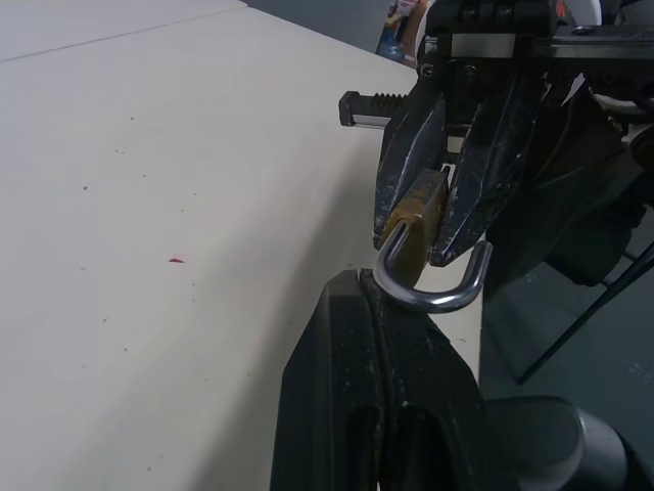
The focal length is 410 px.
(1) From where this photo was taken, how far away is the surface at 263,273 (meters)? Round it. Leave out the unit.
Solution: 0.21
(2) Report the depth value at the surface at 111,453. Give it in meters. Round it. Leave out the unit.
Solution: 0.14
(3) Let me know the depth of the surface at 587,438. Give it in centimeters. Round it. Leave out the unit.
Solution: 34
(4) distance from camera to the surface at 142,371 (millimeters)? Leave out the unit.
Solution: 159
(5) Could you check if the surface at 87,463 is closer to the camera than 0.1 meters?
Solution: no
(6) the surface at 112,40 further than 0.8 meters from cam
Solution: no
